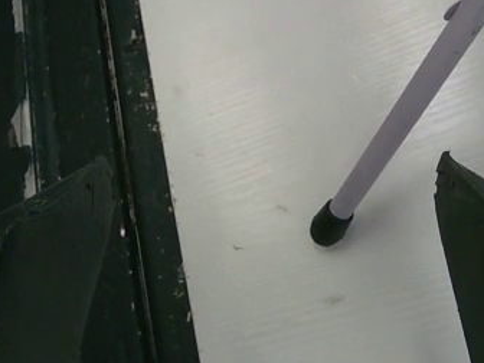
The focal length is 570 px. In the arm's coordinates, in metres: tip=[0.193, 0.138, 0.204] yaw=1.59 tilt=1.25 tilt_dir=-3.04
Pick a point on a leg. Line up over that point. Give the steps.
Leg: pixel (432, 71)
Going straight down, the gripper lands at: (361, 255)
Offset right in the image ≈ 0.047 m
Offset up in the image ≈ 0.066 m
Image right, in the arm's axes = (cos(yaw), sin(yaw)) = (cos(1.59), sin(1.59)) = (-0.019, 1.000)
Image up, in the arm's axes = (-sin(yaw), cos(yaw)) = (-1.000, -0.019)
Move = offset right * image right + offset up * image up = 0.047 * (-0.019, 1.000) + 0.066 * (-1.000, -0.019) = (-0.067, 0.046) m
Target = tip + move = (0.193, 0.138) + (-0.067, 0.046) = (0.126, 0.184) m
Length of the move = sqrt((-0.067)^2 + 0.046^2) = 0.081 m
Already lined up (within 0.02 m)? 0.081 >= 0.02, so no
